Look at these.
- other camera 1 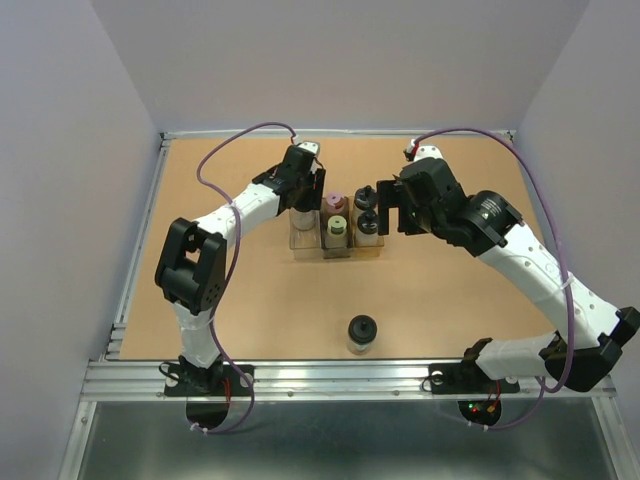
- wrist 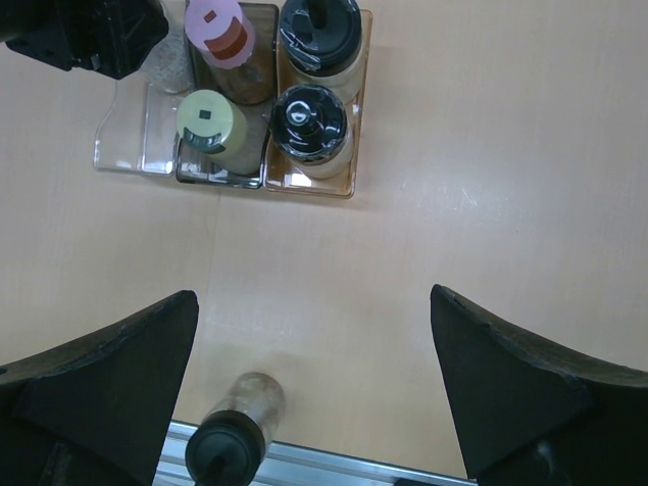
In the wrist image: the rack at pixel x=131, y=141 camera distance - 42.9 cm
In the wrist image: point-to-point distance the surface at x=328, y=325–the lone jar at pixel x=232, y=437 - 14.4 cm
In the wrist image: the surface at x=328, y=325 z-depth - 41.7 cm
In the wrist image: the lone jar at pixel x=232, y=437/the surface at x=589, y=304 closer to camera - The lone jar at pixel x=232, y=437
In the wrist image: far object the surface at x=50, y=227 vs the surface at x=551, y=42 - The surface at x=50, y=227
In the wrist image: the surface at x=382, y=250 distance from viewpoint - 40.8 cm
